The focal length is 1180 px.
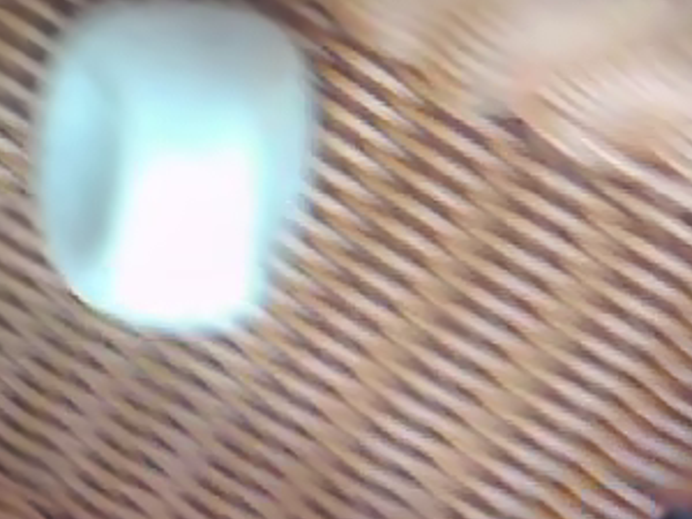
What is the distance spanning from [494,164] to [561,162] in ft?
0.041

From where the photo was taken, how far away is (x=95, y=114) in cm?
22.0

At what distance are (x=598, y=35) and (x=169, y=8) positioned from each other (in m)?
0.085

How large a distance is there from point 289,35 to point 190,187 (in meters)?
0.036

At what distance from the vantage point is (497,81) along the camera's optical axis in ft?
0.716

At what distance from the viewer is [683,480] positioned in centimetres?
24.7

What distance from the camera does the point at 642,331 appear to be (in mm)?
242

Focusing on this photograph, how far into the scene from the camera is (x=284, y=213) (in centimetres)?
23.4

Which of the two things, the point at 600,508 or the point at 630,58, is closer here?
the point at 630,58

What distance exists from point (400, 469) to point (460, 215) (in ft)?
0.176

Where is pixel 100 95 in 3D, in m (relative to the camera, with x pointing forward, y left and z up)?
(0.220, 0.046, 0.031)

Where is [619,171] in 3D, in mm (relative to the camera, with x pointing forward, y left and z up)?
(233, -52, 17)

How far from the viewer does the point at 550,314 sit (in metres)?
0.240

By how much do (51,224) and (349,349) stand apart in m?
0.065

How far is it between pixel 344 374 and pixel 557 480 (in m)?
0.048

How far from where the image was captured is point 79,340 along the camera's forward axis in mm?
237

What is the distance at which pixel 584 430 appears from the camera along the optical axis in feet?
0.803

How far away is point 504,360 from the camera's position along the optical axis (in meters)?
0.242

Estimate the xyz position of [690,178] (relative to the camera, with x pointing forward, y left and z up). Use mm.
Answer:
(227, -63, 15)
